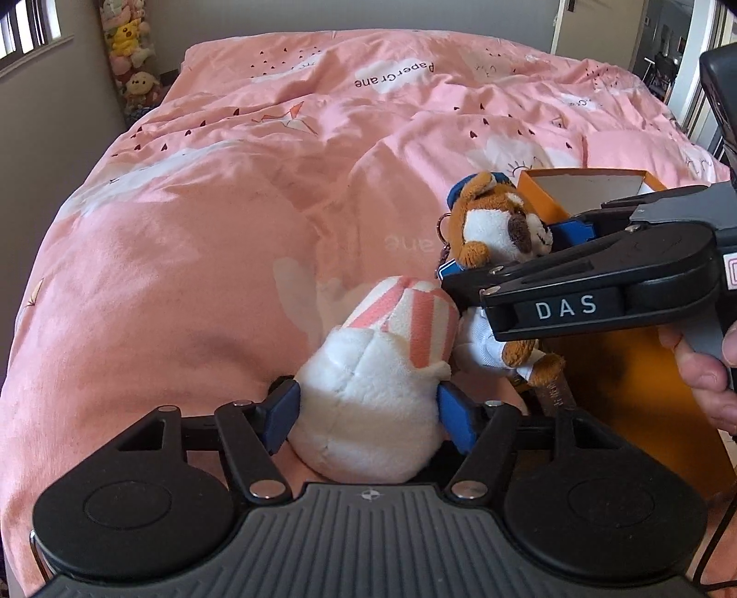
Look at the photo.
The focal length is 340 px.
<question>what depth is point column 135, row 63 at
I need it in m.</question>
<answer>1.125 m</answer>
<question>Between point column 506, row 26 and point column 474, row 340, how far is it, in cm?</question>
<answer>219.5 cm</answer>
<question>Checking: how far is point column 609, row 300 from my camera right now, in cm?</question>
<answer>8.5 cm</answer>
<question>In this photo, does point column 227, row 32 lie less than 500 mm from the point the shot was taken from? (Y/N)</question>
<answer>N</answer>
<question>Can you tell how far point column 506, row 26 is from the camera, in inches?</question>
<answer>54.5 in</answer>
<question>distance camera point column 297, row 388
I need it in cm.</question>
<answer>13.9 cm</answer>
